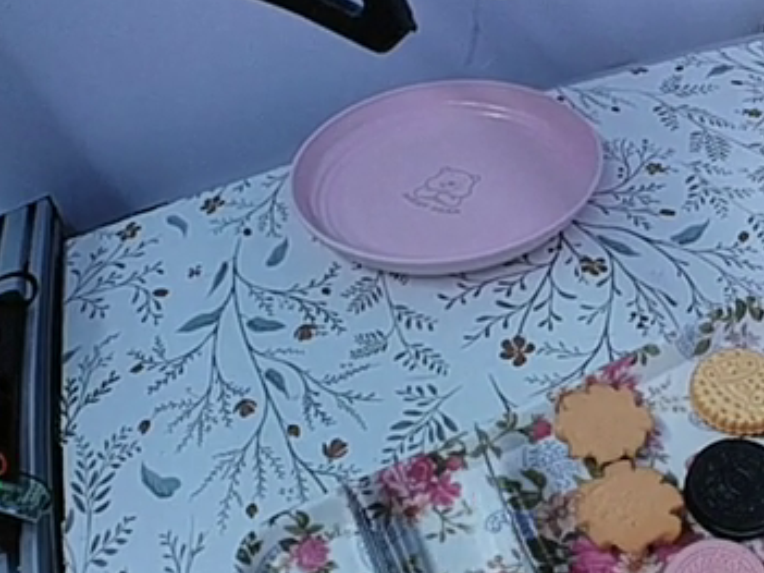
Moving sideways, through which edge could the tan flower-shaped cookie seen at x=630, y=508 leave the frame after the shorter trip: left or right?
right
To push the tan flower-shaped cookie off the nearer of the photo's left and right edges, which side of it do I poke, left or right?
left
